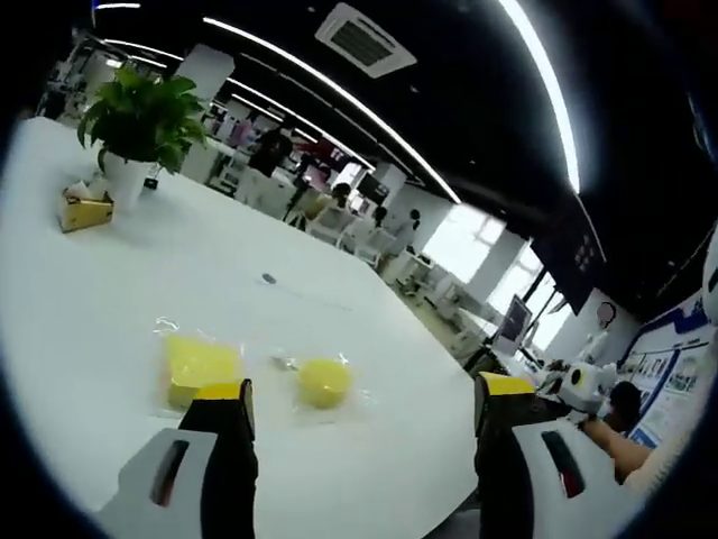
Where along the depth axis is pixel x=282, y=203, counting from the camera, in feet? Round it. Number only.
10
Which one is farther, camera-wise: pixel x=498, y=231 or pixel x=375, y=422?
pixel x=498, y=231
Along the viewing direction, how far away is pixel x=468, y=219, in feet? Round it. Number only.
18
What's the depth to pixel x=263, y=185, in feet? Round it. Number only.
8
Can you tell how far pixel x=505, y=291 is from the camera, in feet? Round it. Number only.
14
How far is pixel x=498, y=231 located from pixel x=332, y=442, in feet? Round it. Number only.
19
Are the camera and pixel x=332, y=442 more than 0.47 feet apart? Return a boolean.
True
